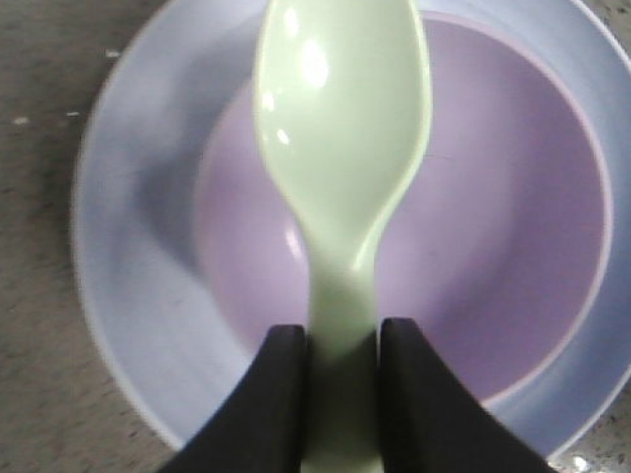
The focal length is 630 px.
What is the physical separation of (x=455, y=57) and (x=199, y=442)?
0.632 ft

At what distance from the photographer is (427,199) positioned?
0.255 metres

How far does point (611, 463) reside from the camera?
0.828 ft

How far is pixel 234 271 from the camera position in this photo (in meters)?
0.238

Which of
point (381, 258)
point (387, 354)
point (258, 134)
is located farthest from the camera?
point (381, 258)

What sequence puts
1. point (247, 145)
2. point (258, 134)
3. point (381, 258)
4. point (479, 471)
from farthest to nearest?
point (381, 258) → point (247, 145) → point (258, 134) → point (479, 471)

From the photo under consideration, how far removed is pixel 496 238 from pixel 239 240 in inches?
3.92

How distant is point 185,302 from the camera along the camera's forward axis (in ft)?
0.823

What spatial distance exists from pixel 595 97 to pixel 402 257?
99 mm

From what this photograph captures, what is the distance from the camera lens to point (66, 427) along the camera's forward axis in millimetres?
262

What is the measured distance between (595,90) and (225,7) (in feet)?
0.494

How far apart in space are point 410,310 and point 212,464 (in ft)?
0.600

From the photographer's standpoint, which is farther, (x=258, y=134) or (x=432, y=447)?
(x=258, y=134)

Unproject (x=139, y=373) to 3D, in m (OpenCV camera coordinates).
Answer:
(-0.064, 0.050, 0.240)

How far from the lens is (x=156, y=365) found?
0.794ft

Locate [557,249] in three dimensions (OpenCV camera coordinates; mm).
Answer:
(86, 5, 223)

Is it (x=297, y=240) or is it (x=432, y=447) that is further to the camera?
(x=297, y=240)

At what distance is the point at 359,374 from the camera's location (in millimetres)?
112

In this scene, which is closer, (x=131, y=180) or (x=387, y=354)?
(x=387, y=354)

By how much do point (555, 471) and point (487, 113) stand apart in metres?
0.191

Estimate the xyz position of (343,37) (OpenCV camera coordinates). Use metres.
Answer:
(0.006, -0.045, 0.143)

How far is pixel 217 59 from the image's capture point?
25.6 centimetres

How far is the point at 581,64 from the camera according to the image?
0.249 metres
